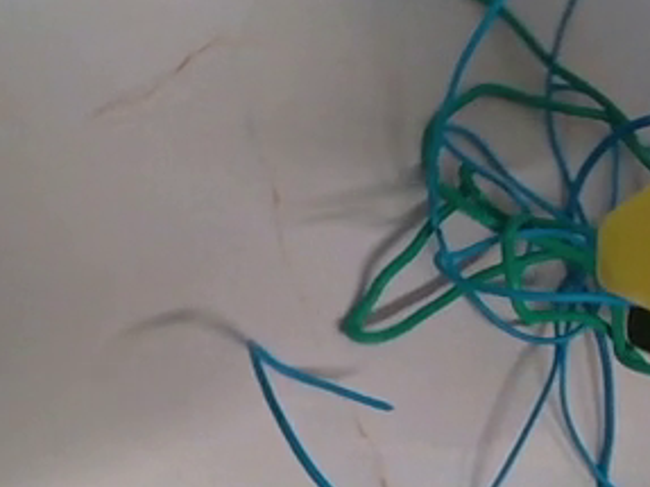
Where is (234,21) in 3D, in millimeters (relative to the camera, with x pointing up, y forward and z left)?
(48, 197, 20)

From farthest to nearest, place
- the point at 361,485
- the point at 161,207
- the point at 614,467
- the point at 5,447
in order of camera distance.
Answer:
the point at 614,467, the point at 361,485, the point at 161,207, the point at 5,447

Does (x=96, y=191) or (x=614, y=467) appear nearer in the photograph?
(x=96, y=191)

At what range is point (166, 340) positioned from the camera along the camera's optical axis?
0.18 m

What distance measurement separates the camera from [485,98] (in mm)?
248

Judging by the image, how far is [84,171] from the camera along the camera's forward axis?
17.0cm

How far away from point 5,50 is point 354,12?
0.292 ft

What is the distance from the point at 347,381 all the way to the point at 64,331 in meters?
0.07

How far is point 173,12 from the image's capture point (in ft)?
0.62

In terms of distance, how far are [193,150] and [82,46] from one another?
30mm

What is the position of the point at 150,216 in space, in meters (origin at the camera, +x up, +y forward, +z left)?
(0.005, 0.177, 0.035)

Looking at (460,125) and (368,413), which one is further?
(460,125)

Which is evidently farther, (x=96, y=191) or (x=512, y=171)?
(x=512, y=171)

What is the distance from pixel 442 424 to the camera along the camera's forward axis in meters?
0.22

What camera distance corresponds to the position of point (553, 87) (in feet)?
0.88

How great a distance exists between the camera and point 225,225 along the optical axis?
0.19 metres

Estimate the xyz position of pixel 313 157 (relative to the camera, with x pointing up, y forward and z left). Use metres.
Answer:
(0.019, 0.207, 0.003)

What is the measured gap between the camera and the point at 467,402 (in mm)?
227

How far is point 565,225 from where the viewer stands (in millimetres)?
261

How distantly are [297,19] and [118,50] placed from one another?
0.05 meters

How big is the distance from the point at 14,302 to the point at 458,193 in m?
0.12

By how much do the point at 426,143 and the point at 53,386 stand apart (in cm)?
11.6

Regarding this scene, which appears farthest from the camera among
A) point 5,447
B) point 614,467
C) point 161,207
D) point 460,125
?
point 614,467
